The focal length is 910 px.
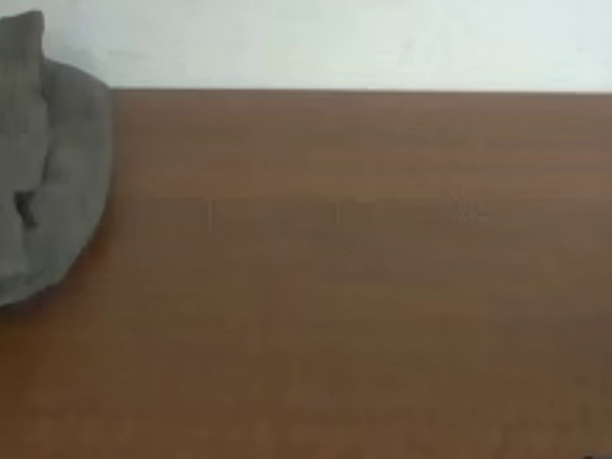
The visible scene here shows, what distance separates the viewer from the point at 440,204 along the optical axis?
512 mm

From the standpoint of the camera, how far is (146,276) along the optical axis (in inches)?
16.78

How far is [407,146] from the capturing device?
1.868ft

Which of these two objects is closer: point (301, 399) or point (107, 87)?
point (301, 399)

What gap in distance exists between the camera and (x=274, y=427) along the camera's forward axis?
13.84 inches

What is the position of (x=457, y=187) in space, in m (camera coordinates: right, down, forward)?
(0.081, -0.024, 0.529)

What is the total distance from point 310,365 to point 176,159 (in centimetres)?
19.1

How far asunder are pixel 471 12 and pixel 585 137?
110 mm

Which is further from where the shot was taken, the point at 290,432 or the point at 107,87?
the point at 107,87

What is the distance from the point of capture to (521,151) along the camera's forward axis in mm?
578

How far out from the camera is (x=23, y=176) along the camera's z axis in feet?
1.43

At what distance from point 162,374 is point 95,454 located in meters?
0.05

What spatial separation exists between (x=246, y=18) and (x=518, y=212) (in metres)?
0.22

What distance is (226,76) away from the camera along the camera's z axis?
0.62 meters

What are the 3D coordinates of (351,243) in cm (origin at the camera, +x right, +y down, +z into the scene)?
(2.1, 0.7, 46.9)

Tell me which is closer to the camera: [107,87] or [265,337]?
[265,337]

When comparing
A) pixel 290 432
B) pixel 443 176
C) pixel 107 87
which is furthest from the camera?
pixel 107 87

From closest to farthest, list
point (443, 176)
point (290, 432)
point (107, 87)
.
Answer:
point (290, 432), point (443, 176), point (107, 87)

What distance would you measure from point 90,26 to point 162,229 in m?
0.20

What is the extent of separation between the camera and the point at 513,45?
64.1cm

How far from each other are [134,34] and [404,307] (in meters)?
0.29

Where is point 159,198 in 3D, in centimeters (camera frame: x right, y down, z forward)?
(-8.1, -1.7, 48.9)

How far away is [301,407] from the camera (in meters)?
0.36
